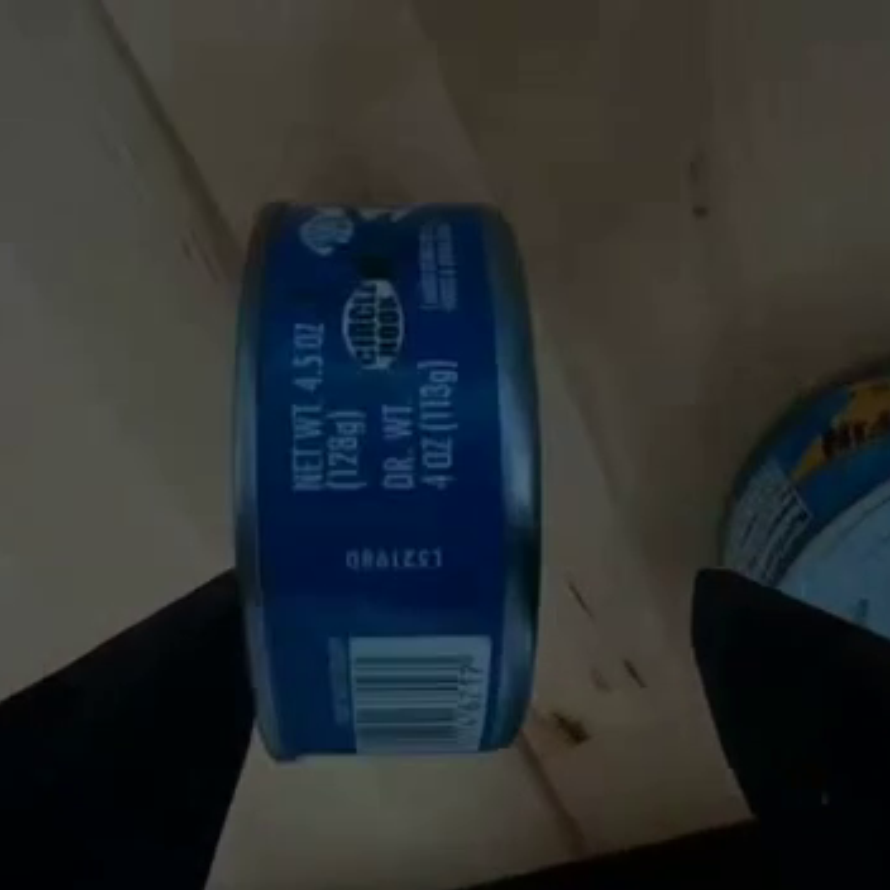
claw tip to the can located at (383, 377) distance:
1.4 in.
